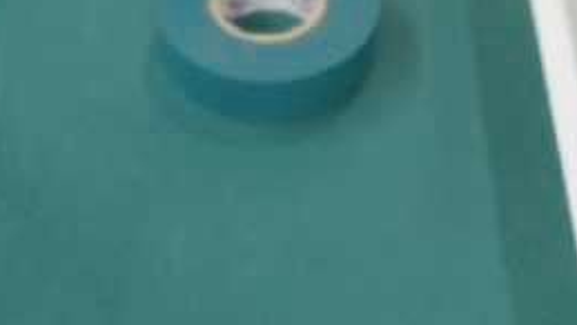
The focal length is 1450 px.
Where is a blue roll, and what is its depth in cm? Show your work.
Position in the image: (270, 14)
Endpoints: (161, 24), (377, 24)
Size in pixels = 377 - 161 = 216 px
True size ~ 6.8 cm
Depth = focal length * true size / size in pixels = 1450 * 6.8 / 216 = 45.6 cm
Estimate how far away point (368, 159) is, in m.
0.441
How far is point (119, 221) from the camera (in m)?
0.427
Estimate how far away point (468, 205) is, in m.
0.430
